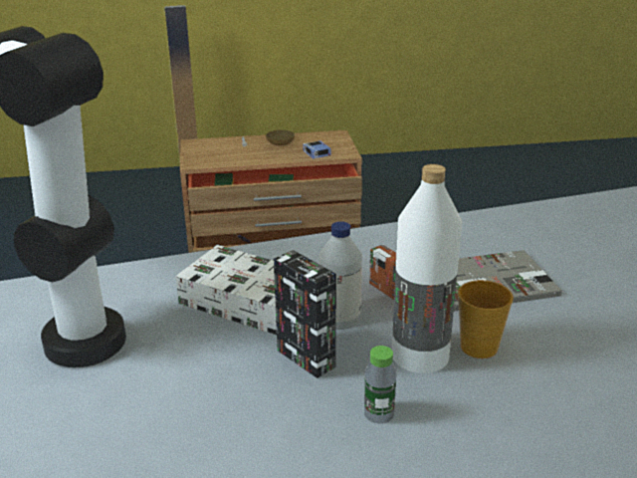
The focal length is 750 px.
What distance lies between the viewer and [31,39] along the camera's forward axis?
3.800ft

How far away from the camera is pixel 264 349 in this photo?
117.4 cm

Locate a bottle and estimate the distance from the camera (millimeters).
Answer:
[380, 385], 995 millimeters

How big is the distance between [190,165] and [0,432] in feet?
5.721

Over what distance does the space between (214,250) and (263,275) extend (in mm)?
125

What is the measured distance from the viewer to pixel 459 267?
1.363 meters

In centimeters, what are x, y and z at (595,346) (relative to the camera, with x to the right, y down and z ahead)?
(43.4, 16.7, 117.4)

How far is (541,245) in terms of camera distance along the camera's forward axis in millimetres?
1455

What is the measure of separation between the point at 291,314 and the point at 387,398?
0.194 m

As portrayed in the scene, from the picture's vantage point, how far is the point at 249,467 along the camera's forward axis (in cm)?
95.9

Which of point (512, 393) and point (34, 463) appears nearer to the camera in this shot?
point (34, 463)

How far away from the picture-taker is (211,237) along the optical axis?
2852 mm

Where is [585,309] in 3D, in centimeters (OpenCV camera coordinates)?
(45.0, 11.8, 126.4)

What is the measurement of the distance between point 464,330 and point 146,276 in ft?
1.908

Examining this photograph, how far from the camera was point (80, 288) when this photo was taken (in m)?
1.102

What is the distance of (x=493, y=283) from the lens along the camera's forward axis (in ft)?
3.792

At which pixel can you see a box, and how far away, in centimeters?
(231, 287), 122.7 centimeters

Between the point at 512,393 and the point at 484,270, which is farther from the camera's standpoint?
the point at 484,270
